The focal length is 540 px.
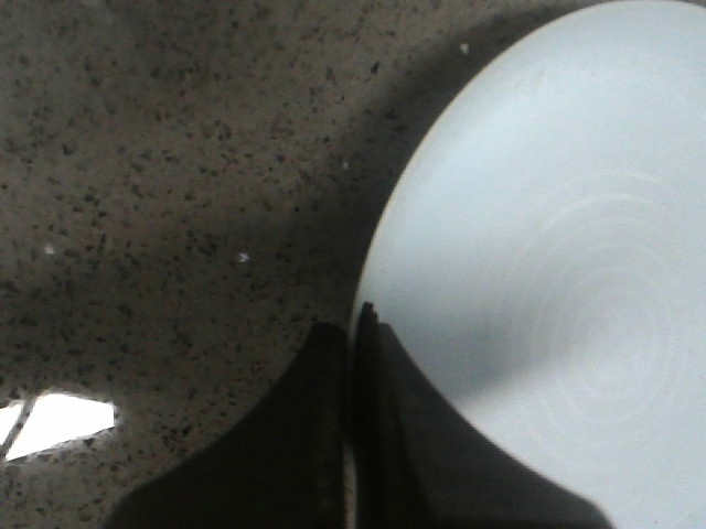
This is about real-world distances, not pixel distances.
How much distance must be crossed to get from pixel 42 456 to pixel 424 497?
0.112 m

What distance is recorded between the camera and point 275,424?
0.253ft

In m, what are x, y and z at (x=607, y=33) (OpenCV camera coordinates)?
(0.071, -0.058, 0.154)

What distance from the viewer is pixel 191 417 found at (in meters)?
0.141

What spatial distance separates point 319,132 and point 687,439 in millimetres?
157

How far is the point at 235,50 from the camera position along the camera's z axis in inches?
5.59

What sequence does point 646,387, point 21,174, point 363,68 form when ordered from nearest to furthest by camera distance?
point 21,174
point 363,68
point 646,387

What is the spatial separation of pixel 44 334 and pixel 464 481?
0.111 m

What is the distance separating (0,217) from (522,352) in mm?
141

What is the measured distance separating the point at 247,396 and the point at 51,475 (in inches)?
1.95

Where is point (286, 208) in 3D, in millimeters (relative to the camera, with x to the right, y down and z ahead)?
(-18, -8, 145)

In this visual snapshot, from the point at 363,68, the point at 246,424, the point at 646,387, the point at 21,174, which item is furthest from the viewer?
the point at 646,387

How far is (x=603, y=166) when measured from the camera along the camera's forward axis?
0.162 meters

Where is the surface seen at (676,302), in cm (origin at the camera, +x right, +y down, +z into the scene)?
(10.4, 2.0, 17.5)

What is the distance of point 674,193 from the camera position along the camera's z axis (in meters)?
0.171

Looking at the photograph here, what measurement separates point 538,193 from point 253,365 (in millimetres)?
93

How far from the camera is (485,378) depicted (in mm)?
155

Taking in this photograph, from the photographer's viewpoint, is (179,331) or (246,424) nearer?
(246,424)

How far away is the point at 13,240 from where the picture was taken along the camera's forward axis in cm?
13.0

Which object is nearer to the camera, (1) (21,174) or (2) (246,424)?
(2) (246,424)

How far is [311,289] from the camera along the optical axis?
147 mm

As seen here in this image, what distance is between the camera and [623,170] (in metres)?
0.164

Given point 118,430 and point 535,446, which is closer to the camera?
point 118,430
